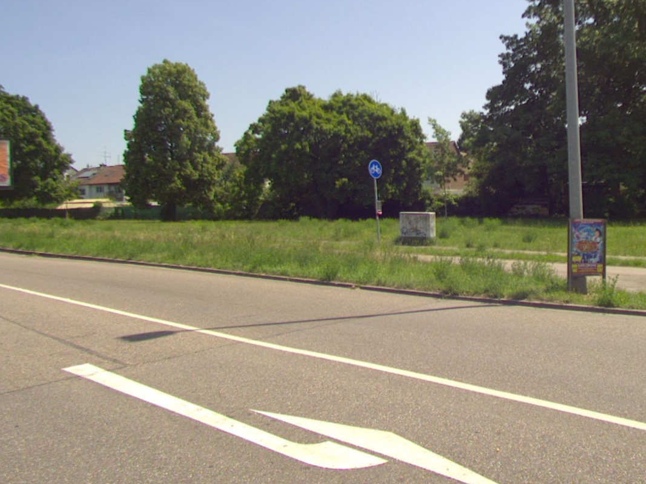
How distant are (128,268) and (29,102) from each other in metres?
62.6

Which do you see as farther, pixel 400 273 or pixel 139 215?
pixel 139 215

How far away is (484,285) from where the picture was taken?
1034 centimetres

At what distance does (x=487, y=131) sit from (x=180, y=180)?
98.0 ft

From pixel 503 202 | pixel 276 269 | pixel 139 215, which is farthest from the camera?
pixel 139 215

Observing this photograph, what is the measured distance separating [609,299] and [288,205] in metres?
53.7

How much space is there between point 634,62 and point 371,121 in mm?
20548

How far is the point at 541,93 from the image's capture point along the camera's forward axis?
38.6m

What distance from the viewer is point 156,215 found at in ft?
226

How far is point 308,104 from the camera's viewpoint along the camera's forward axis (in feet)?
156

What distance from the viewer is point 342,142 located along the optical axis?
44.7 m

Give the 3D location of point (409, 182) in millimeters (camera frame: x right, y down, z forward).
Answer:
(6810, -4564, 46933)

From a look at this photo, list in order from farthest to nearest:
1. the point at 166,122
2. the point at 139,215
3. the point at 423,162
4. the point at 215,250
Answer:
1. the point at 139,215
2. the point at 166,122
3. the point at 423,162
4. the point at 215,250

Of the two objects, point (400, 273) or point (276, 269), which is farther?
point (276, 269)

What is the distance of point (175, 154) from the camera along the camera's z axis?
57966 millimetres

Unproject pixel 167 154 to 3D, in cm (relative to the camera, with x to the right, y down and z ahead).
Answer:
(-1450, -815, 5997)

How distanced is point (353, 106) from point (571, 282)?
3703cm

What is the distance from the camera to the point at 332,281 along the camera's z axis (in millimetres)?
12066

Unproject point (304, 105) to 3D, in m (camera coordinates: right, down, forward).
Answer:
(-1.30, -9.88, 45.29)

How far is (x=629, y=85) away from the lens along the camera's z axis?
3468 centimetres

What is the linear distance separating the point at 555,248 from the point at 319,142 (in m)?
27.2

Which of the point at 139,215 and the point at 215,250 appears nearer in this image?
the point at 215,250

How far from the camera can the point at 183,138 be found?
5615cm
